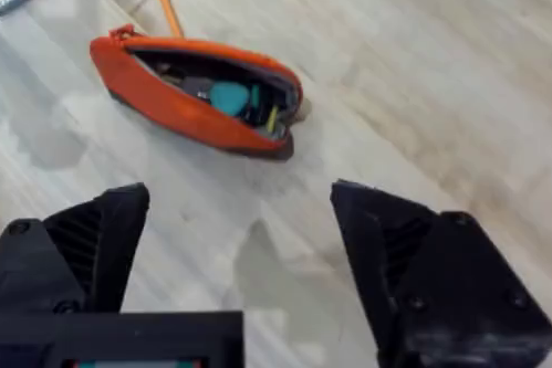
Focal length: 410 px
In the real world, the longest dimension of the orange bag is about 22.2 cm.
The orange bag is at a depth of 37.4 cm.
